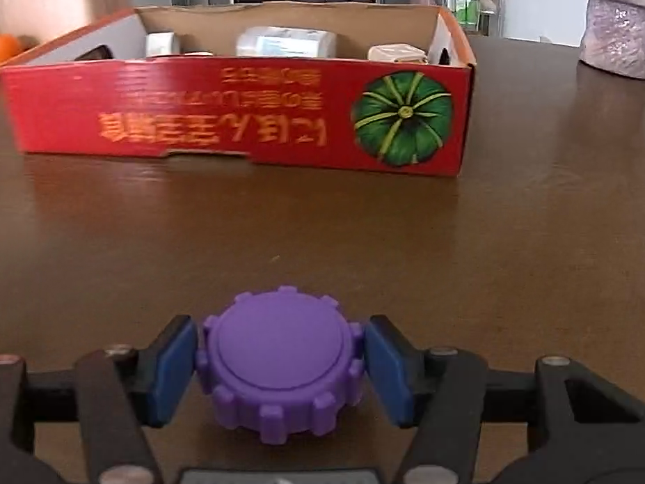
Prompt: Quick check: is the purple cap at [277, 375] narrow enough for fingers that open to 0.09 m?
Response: yes

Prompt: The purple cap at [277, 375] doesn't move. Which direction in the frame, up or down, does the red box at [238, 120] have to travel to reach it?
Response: down

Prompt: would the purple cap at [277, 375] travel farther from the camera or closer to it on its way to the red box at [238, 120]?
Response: farther

